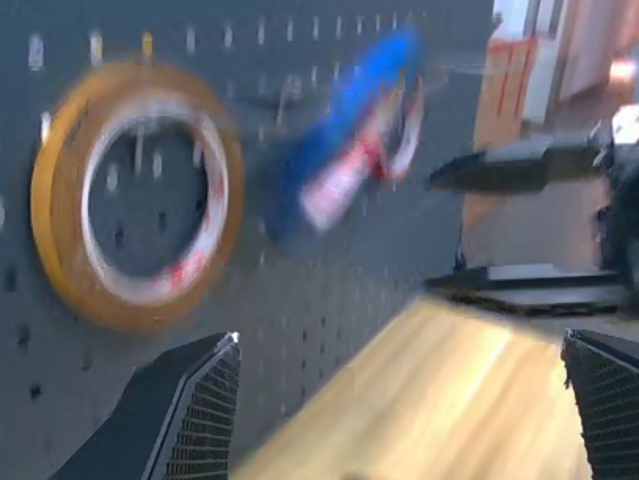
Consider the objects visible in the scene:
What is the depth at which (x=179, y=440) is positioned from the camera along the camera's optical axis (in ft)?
0.23

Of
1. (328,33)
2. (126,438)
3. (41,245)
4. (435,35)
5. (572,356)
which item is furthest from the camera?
(435,35)

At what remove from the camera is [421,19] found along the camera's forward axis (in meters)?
0.41

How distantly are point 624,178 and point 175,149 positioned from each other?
0.574 feet

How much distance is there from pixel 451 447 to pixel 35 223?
0.29m

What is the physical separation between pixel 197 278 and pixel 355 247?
185mm

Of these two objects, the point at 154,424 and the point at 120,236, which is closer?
the point at 154,424

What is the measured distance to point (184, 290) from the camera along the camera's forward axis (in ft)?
0.85

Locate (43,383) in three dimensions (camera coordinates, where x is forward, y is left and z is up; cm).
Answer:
(22.1, 9.8, -5.1)

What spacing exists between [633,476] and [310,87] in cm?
27.1

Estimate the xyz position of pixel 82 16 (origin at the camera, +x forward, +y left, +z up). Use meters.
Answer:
(0.204, 0.074, 0.070)

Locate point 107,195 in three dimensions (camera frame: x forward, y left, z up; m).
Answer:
(0.224, 0.074, 0.015)

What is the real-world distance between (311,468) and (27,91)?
26.8 cm

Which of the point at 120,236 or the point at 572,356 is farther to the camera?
the point at 120,236

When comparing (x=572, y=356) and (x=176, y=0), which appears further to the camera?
(x=176, y=0)

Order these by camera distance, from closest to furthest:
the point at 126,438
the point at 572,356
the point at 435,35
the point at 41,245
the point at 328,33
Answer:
the point at 126,438 < the point at 572,356 < the point at 41,245 < the point at 328,33 < the point at 435,35

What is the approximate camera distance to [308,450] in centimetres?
38.3

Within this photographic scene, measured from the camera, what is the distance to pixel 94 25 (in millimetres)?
209

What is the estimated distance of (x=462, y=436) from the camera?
0.40m

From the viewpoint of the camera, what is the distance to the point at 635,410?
0.08 meters

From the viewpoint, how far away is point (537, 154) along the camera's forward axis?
0.28 meters

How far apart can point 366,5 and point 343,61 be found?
0.04 meters

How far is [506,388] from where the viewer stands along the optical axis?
1.484 ft
